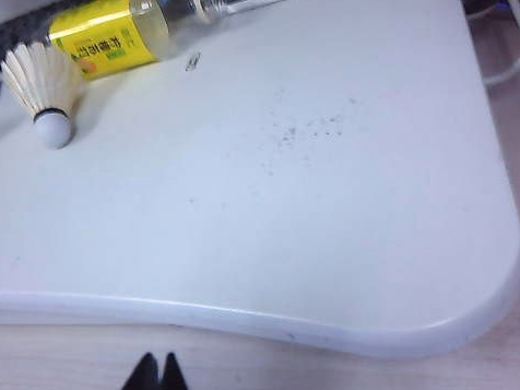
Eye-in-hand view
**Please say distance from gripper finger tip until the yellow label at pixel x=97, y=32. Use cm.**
37.0

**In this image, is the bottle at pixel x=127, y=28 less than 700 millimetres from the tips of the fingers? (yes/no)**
yes

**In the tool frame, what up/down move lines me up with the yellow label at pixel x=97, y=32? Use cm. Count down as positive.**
4.2

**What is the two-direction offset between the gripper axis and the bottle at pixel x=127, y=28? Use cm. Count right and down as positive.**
(-6.6, 3.6)

